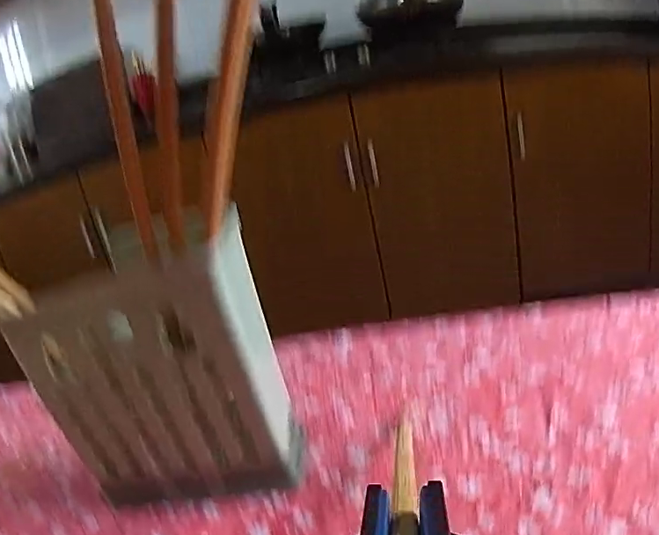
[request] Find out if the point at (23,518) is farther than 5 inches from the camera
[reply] yes
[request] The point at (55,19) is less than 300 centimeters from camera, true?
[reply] yes
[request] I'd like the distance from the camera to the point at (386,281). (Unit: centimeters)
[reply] 151.6
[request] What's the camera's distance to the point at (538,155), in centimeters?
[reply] 134.5
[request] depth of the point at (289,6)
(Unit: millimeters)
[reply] 1751
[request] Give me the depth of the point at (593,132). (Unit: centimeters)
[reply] 130.4
